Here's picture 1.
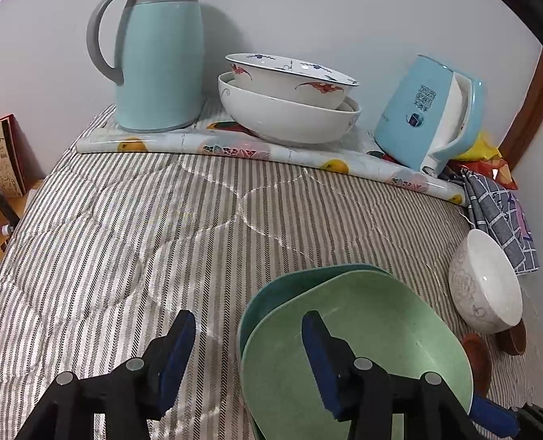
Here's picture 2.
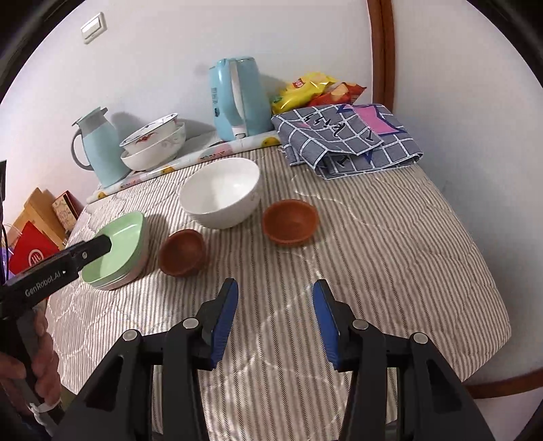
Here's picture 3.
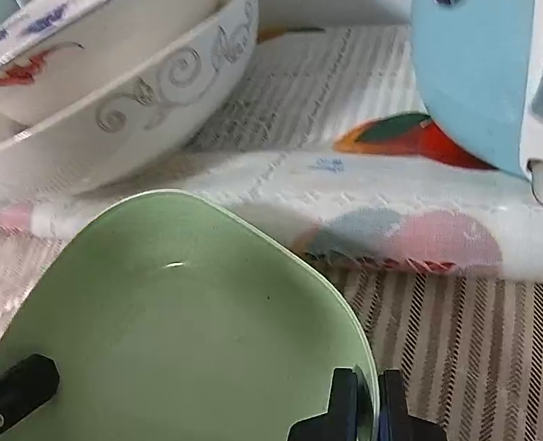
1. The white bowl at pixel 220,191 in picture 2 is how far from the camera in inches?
12.9
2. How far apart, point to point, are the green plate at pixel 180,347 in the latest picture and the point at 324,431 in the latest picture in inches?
3.3
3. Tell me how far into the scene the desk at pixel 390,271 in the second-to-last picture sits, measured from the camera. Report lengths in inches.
8.8
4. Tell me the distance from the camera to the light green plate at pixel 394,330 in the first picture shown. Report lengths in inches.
6.2
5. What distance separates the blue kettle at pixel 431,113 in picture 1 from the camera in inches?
11.8
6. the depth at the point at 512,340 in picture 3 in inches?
5.6
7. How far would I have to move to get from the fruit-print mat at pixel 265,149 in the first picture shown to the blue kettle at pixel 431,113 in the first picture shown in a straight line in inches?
10.6
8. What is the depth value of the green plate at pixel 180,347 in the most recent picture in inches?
6.2
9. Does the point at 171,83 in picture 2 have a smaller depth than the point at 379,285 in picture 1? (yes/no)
No.
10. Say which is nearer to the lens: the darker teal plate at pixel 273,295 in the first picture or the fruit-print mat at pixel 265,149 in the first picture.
darker teal plate
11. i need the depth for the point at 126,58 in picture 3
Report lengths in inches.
7.6
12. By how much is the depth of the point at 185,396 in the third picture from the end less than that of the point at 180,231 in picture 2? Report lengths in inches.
5.9
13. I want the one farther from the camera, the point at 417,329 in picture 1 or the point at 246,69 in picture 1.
point at 246,69 in picture 1
